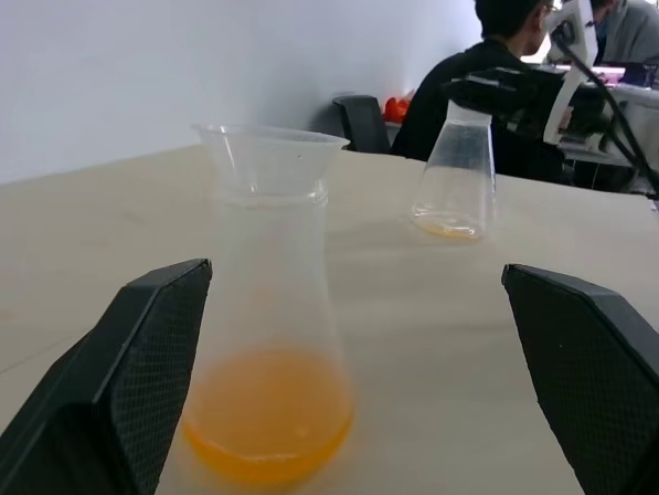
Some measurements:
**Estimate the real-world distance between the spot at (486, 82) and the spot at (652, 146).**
Roughly 13.9 cm.

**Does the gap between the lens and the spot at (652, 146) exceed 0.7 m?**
No.

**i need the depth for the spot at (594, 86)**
Roughly 33.4 cm.

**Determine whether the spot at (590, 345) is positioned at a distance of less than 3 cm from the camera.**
No.

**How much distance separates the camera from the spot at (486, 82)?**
Roughly 38.2 cm.

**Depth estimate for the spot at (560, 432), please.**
Roughly 7.8 cm.

